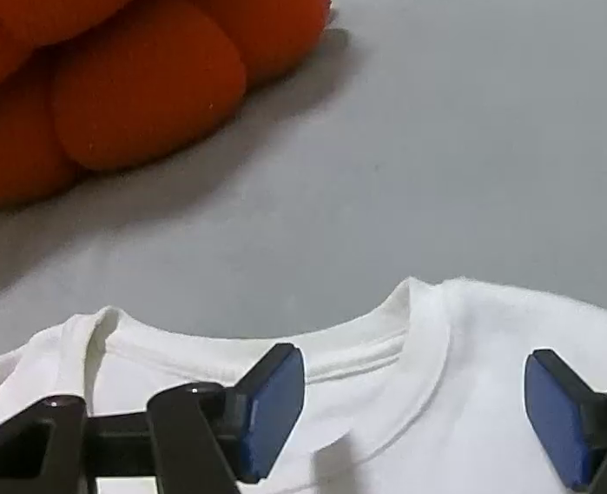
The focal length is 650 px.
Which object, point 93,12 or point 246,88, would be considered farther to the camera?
point 246,88

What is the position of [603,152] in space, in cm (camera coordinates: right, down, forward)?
(11.8, -3.7, 23.6)

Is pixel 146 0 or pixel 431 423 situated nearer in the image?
pixel 431 423

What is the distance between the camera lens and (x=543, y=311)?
0.173m

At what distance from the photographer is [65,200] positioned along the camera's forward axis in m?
0.382

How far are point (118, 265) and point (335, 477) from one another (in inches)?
6.66

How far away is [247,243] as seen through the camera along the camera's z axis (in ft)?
0.898

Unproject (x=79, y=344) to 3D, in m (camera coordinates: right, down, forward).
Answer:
(-0.086, 0.037, 0.236)

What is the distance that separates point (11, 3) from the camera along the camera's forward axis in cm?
28.0

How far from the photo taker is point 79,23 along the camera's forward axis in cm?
30.9

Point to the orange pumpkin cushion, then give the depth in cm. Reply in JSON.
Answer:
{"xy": [77, 1], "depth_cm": 29.4}

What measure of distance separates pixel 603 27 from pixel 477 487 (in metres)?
0.296

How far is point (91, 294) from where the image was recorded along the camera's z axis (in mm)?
283

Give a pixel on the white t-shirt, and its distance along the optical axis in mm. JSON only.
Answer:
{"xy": [477, 410], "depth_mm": 159}

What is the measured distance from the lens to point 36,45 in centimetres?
31.5

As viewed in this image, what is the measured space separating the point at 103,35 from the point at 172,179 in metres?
0.088

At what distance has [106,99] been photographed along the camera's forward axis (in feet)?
1.071

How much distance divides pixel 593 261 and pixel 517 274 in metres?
0.025

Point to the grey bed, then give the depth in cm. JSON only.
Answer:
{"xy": [537, 62], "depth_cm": 32.1}

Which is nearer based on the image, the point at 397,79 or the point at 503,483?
the point at 503,483
